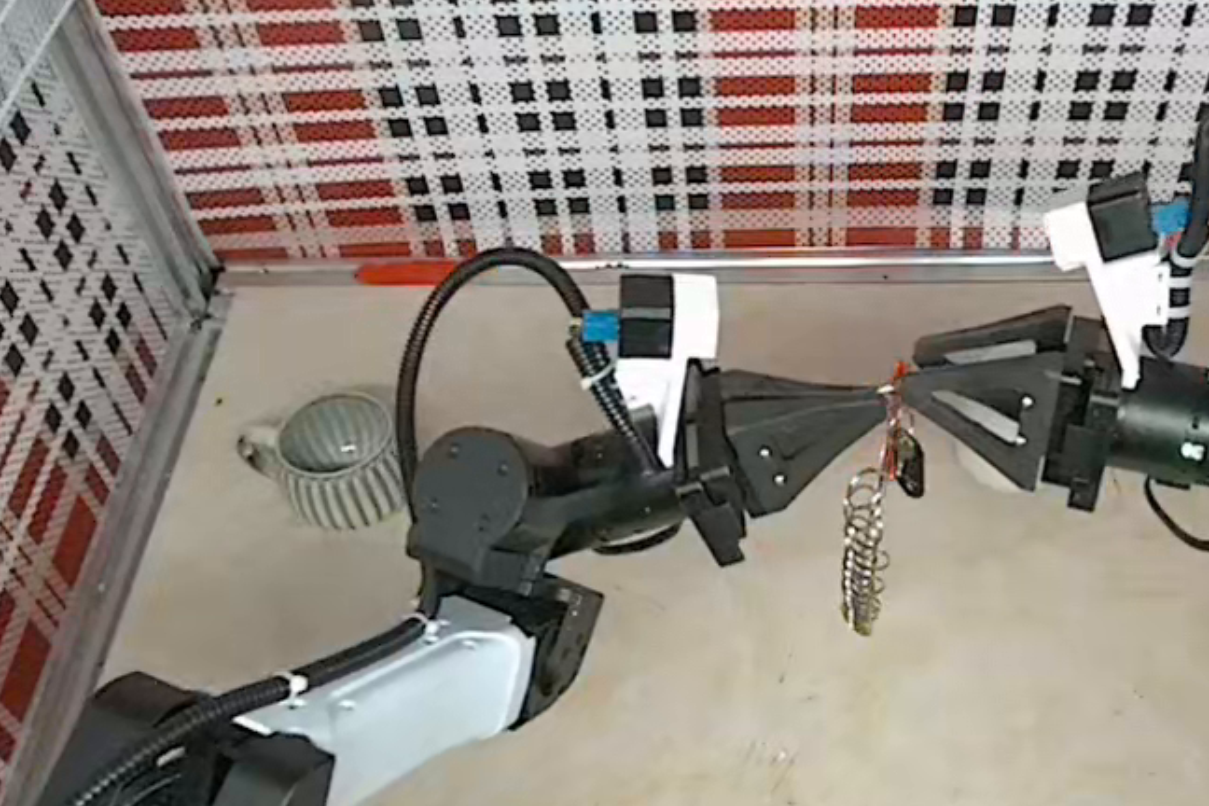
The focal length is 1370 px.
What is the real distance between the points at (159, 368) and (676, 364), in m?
0.799
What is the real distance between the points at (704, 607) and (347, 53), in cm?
54.0
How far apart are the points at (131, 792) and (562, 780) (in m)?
0.447
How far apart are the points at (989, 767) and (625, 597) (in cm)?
29.3
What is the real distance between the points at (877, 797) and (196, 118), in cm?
79.4
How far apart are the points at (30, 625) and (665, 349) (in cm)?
67.9
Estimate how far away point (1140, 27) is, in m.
1.114
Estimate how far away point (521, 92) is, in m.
1.160
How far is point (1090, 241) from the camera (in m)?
0.619
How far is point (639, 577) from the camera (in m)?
1.045
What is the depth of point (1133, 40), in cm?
112.5
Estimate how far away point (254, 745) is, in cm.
48.1
